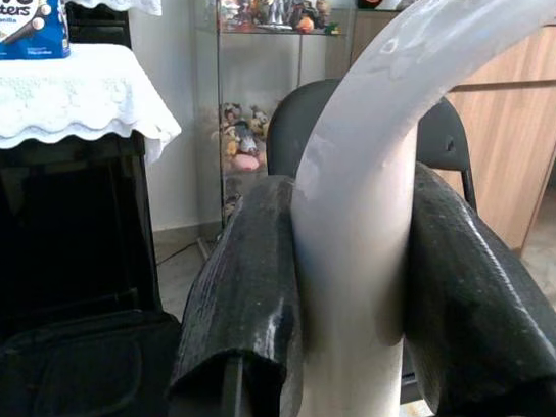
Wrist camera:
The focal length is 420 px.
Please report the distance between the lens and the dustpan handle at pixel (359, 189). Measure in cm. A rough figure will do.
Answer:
6
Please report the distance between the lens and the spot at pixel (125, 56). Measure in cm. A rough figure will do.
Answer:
74
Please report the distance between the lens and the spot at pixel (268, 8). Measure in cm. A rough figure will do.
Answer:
109
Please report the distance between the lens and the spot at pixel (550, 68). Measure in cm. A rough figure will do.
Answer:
113
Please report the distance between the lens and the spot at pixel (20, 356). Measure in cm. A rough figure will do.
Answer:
83
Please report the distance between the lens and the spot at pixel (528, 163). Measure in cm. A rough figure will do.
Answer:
127
